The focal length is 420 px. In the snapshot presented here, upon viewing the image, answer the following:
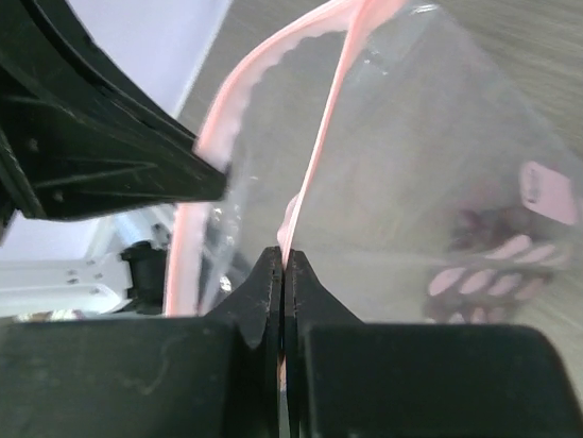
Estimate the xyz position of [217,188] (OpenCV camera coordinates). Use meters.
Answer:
(-0.035, -0.014, 0.195)

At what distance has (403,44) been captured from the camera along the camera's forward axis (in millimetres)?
437

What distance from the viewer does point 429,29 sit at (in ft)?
1.424

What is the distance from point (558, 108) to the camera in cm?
36.4

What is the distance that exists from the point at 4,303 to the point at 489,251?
1.535ft

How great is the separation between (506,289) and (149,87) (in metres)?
0.647

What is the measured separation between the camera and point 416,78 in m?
0.428

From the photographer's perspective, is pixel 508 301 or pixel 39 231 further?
pixel 39 231

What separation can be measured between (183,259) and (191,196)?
3.6 cm

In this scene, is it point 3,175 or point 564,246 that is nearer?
point 3,175

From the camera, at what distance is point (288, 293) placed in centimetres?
10.1

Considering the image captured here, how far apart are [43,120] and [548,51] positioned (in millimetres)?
411

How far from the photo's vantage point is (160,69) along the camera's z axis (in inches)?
28.58

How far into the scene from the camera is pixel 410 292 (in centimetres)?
40.6

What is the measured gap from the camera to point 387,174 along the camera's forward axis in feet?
1.366

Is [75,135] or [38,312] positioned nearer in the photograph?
[75,135]

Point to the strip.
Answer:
(324,134)

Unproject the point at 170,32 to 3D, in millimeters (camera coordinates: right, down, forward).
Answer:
(-205, -317, 695)
